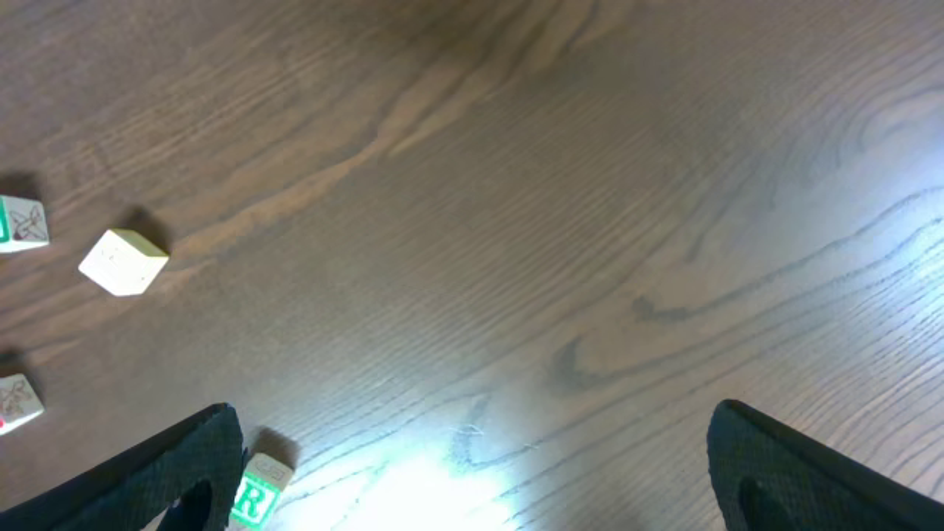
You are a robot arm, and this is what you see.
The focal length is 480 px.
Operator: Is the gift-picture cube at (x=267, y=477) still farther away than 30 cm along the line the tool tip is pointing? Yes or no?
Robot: No.
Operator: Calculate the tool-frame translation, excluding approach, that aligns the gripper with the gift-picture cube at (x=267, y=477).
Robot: Left by 5.1 in; down by 7.2 in.
